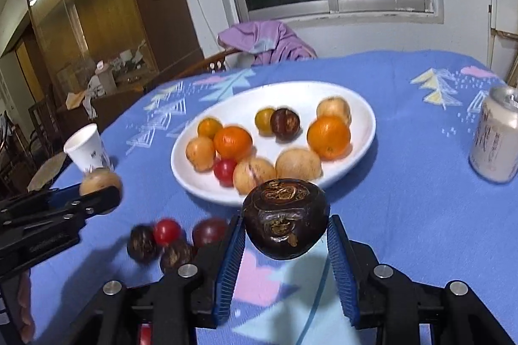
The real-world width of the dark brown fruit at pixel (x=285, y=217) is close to 41 mm.
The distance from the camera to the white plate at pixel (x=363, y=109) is 313 mm.
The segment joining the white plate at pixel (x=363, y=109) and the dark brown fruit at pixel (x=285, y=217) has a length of 236 mm.
